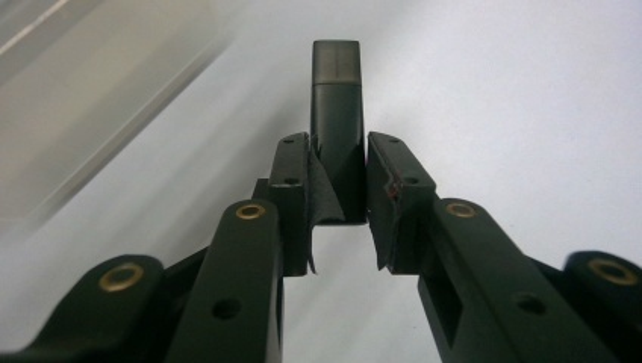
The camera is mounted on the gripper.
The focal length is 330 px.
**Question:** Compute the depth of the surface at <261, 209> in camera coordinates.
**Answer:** 7.9 cm.

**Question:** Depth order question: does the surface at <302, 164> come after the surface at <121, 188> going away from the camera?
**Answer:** Nope.

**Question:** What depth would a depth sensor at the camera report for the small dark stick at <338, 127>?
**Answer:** 12.1 cm.

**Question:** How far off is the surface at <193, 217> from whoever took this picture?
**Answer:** 14.8 cm.

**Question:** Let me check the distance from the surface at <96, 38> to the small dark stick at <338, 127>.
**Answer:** 13.9 cm.

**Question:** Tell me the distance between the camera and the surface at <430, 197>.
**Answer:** 8.3 cm.

